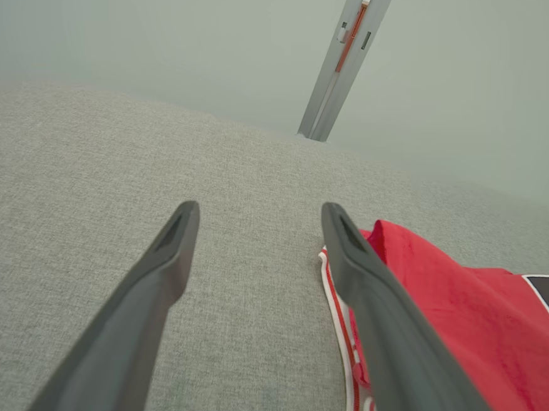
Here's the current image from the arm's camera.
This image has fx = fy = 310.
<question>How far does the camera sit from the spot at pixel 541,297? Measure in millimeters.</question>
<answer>about 235 millimeters</answer>
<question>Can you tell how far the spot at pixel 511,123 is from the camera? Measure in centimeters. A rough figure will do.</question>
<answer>about 76 centimeters</answer>
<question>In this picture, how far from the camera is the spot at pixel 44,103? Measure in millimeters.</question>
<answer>about 318 millimeters</answer>
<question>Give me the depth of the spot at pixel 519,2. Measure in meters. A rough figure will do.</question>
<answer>about 0.60 meters</answer>
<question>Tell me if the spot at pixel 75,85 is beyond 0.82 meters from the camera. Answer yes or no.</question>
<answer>no</answer>
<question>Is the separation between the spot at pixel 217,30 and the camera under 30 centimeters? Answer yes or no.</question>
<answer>no</answer>
